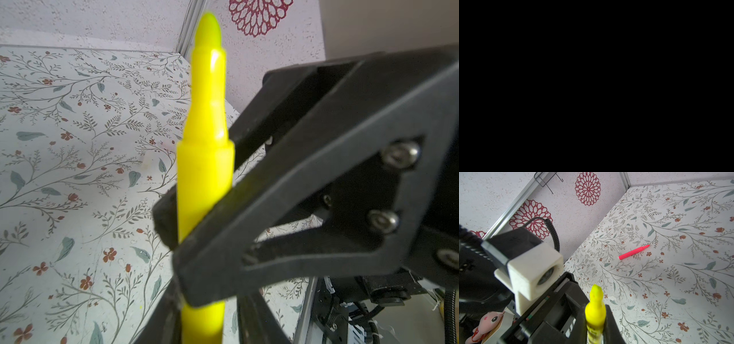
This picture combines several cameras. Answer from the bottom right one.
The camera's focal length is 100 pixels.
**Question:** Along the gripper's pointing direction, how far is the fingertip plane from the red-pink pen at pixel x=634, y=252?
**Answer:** approx. 26.9 cm

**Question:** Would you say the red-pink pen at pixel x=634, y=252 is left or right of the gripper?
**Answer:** right

